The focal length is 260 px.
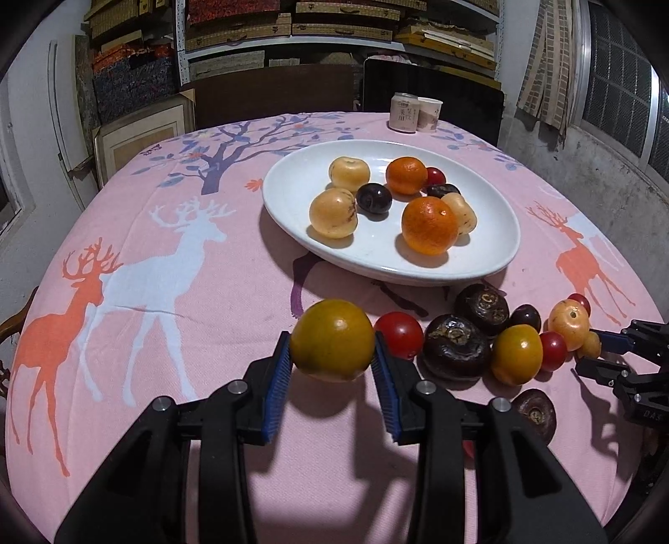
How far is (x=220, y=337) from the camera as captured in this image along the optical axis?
15.1 cm

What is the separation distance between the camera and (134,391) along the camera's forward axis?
11.4cm

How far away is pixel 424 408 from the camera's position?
0.227ft

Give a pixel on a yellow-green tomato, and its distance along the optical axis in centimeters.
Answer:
[333, 340], 9.6 centimeters

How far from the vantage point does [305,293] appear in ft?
0.599

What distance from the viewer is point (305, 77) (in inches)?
40.14

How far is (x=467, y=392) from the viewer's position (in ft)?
0.428

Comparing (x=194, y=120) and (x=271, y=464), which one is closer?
(x=271, y=464)

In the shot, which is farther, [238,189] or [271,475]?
[238,189]

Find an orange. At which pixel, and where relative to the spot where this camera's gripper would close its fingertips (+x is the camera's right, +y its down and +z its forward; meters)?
(430, 225), offset (0.074, -0.072, 0.047)

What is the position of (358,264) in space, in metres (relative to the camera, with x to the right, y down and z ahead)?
(0.017, -0.007, 0.153)

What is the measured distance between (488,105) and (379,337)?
1.833 meters

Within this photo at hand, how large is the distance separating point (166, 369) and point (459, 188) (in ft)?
1.143

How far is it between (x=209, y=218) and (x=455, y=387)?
26.2 cm

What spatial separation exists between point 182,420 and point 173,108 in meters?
1.427

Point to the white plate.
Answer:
(494, 255)

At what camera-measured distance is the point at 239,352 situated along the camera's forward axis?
14.6 centimetres

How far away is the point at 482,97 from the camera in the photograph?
111.2 centimetres

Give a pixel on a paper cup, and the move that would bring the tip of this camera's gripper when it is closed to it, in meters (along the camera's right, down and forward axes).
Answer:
[429, 114], offset (0.230, -0.411, 0.352)

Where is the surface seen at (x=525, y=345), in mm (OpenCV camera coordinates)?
(114, 41, 115)

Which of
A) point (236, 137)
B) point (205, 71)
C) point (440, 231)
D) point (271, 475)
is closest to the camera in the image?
point (271, 475)

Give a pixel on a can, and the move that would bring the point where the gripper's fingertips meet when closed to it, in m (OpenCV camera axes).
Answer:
[404,113], offset (0.161, -0.390, 0.335)
